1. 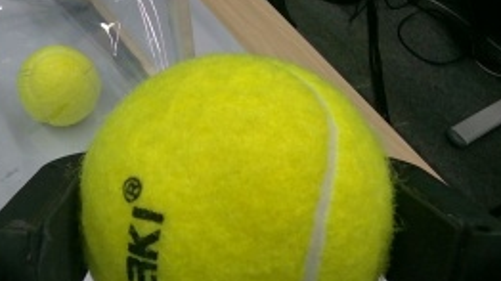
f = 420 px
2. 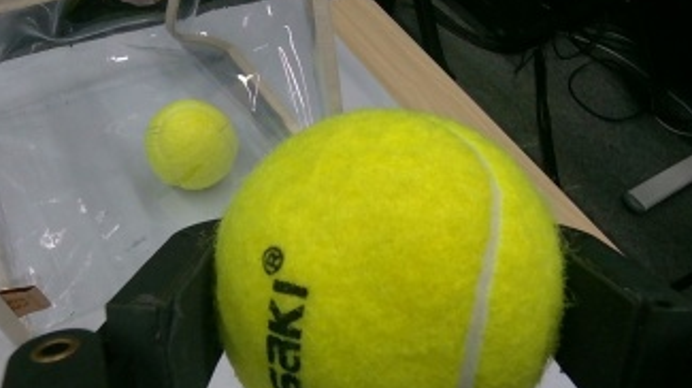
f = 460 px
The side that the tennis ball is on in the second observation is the left.
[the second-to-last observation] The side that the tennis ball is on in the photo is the left.
